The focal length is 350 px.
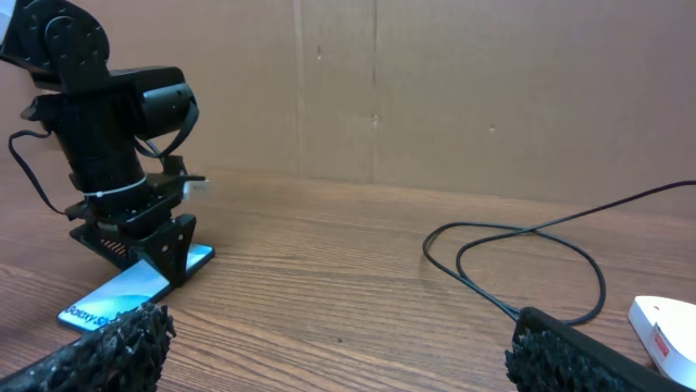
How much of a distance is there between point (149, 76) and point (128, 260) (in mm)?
219

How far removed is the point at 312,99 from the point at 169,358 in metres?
0.467

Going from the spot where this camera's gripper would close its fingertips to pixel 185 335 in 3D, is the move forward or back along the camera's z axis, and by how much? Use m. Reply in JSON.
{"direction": "forward", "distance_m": 0.241}

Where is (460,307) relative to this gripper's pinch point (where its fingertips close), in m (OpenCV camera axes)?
(0.120, 0.082, 0.268)

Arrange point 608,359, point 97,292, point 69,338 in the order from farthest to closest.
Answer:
point 97,292 > point 69,338 > point 608,359

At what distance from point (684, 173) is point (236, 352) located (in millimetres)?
641

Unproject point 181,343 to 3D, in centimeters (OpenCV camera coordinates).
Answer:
(-15.3, 13.9, 32.6)

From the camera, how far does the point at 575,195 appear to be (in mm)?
561

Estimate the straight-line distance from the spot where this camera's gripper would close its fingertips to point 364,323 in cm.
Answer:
26.8

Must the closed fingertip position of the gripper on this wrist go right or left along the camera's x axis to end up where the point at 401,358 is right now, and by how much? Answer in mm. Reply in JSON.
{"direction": "right", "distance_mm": 50}

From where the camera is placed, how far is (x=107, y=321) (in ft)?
1.138

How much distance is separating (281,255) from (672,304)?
40.8 centimetres

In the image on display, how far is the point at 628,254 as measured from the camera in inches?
17.31

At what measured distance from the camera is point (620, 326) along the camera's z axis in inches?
13.13

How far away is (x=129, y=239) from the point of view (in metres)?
0.335

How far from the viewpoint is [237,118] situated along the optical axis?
0.703m

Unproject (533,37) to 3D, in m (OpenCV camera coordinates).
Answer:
(0.269, -0.224, 0.500)

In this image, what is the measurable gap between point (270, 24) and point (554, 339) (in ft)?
2.132

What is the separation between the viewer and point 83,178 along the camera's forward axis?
323mm

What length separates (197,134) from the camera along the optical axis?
74.9 cm

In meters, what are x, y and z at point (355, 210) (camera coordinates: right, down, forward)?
(0.016, 0.026, 0.567)

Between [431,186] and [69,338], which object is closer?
[69,338]

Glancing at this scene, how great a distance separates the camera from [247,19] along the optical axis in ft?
2.034

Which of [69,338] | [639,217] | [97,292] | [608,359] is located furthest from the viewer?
[639,217]

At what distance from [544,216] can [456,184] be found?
0.477 ft

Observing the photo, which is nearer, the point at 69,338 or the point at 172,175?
the point at 69,338
